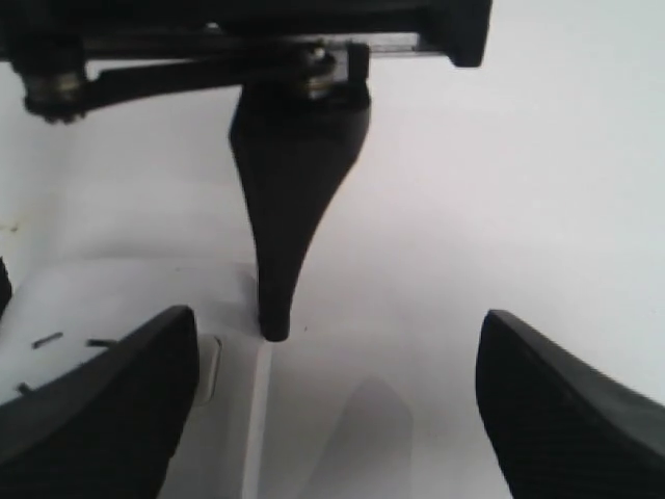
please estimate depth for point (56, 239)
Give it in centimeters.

~17.6 centimeters

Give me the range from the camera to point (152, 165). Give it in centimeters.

~19.2 centimeters

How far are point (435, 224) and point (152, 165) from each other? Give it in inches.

~4.2 inches

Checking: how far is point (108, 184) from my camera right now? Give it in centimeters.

~18.8 centimeters

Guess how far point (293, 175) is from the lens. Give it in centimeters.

~9.7 centimeters

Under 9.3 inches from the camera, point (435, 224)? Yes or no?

yes

